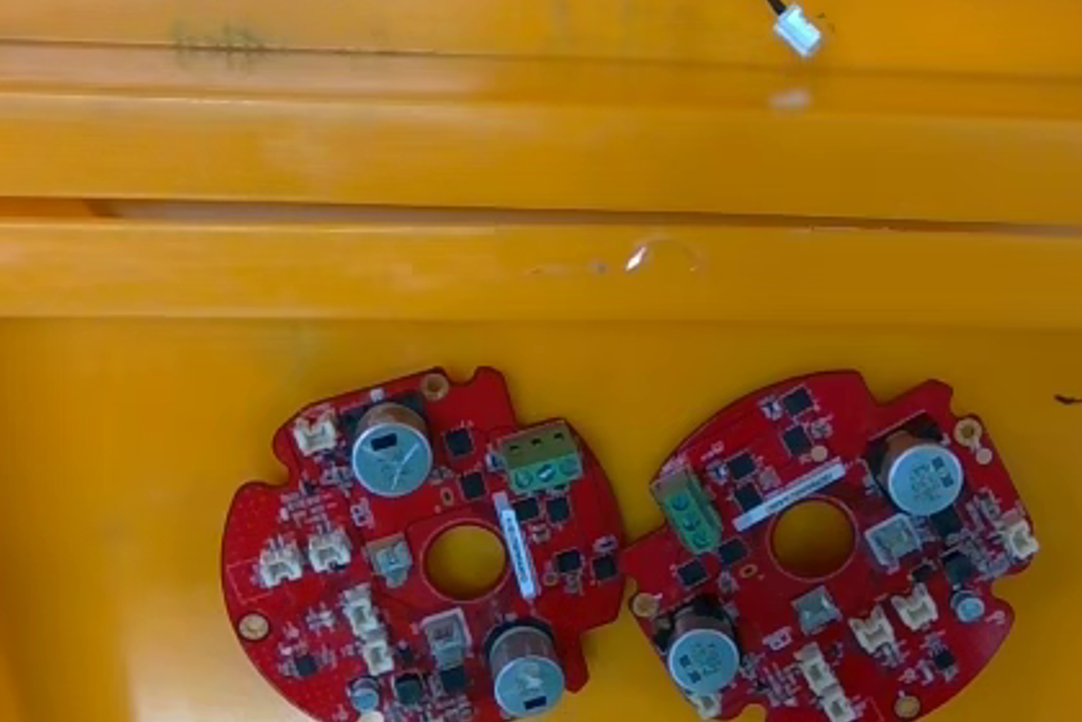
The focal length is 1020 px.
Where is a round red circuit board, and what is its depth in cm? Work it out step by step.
Position in the image: (928, 509)
Edges: (655, 645), (1006, 469)
Span in the image = √((1006 − 655)² + (645 − 469)²) = 393 px
Physical span ≈ 9.0 cm
Depth = focal length × physical span ÷ span in the image = 1020 × 9.0 ÷ 393 = 23.4 cm
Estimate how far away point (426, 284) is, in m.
0.153
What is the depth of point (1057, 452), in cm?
24.1
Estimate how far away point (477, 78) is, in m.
0.196
